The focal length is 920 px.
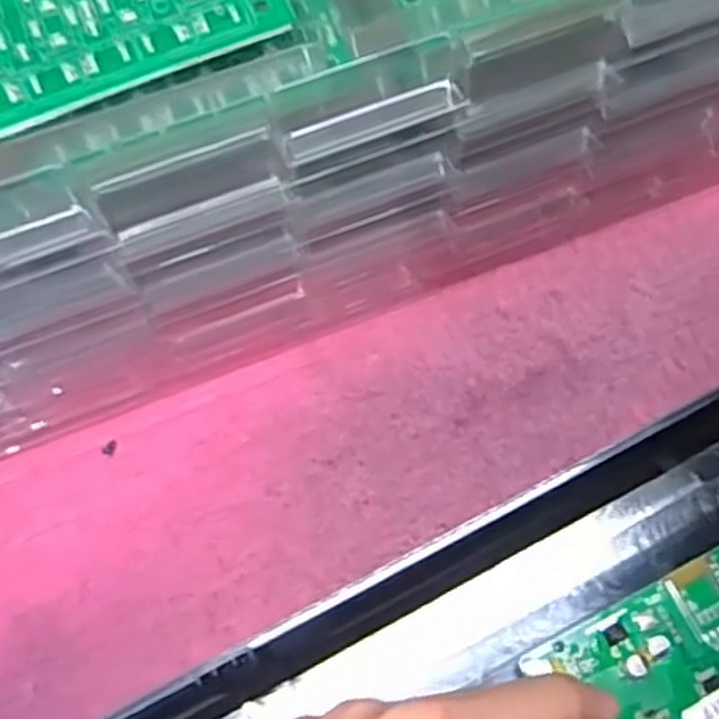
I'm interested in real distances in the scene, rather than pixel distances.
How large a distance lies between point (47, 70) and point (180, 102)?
34 mm

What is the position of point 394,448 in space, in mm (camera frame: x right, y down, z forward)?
(13, 31, 309)

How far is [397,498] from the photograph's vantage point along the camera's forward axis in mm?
302

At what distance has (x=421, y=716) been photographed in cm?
19.0

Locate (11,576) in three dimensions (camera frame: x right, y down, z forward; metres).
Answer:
(-0.108, 0.070, 0.300)

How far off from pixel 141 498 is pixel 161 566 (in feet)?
0.081

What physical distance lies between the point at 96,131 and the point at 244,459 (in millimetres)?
110

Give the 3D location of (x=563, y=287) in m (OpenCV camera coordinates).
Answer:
(0.074, -0.024, 0.328)

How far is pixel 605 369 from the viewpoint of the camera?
316 millimetres

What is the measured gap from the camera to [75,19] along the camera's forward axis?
265 mm

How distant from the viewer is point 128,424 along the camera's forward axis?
0.320 meters

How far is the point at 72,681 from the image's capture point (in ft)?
0.937

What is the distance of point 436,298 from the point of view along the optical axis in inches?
12.99

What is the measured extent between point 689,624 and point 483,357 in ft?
0.367

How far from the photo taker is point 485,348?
32.1 cm

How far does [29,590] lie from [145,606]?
3.7 cm

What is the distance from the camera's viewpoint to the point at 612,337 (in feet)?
1.052

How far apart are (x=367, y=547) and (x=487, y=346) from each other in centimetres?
8.2
